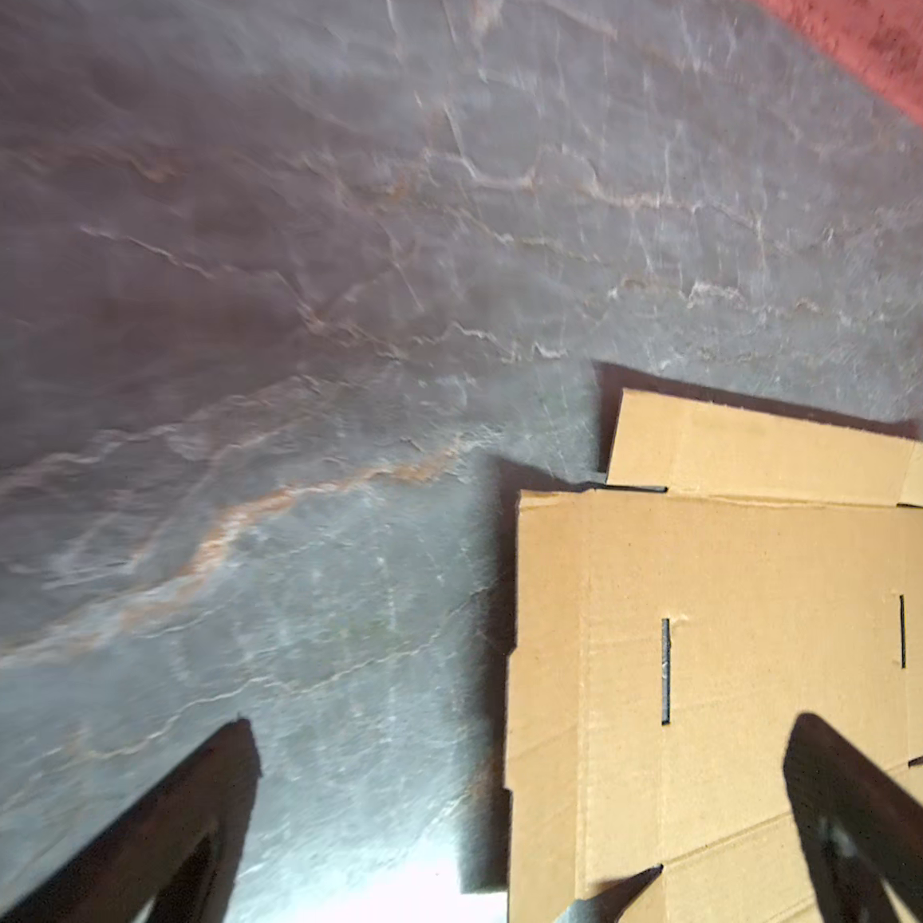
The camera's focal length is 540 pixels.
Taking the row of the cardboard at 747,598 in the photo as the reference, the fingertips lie below it.
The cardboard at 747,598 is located 8 inches from the end effector's fingertips.
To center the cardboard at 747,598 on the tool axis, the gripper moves 4 inches to the right and 4 inches down.
